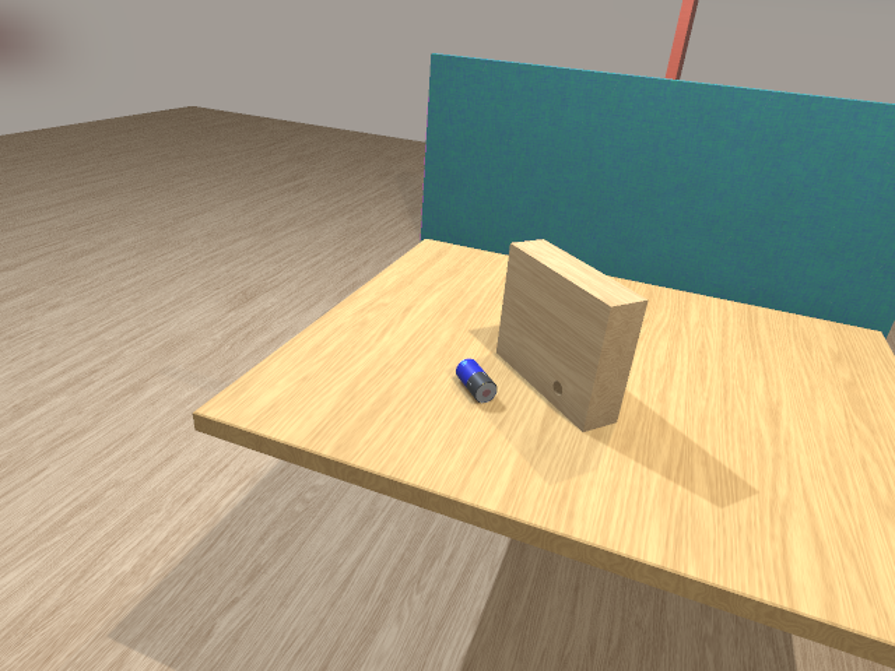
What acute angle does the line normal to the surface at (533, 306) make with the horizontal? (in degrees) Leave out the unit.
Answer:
0
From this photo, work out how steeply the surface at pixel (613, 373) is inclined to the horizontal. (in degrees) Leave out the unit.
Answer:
90
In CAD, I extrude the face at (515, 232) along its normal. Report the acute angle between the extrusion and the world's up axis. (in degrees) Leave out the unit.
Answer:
90
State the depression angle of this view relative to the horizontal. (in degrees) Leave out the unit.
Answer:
29
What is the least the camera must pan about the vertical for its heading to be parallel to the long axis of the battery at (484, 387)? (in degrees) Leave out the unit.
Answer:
26
